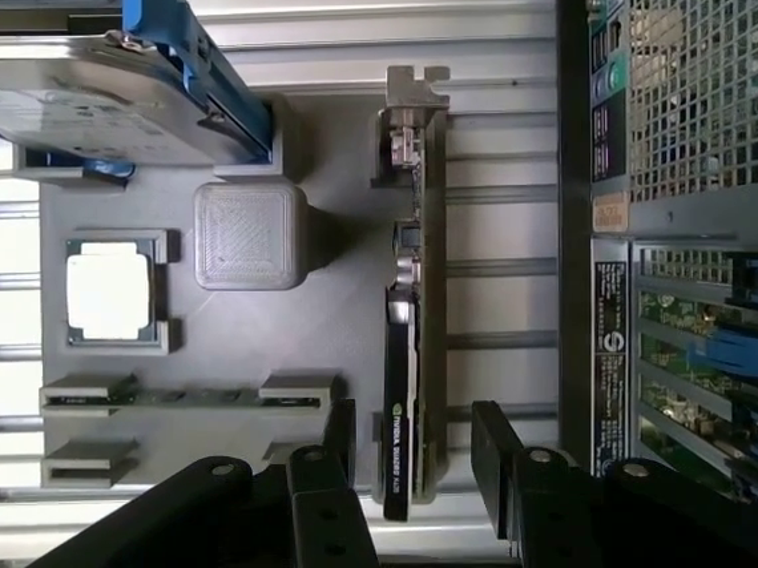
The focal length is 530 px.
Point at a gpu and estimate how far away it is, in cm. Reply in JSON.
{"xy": [418, 440], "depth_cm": 20.6}
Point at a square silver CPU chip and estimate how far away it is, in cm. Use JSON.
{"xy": [109, 295], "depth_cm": 26.5}
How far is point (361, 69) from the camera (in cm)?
28.2
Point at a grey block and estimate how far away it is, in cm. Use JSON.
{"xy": [248, 233], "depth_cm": 13.8}
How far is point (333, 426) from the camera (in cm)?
13.3
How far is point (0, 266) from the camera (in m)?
0.287
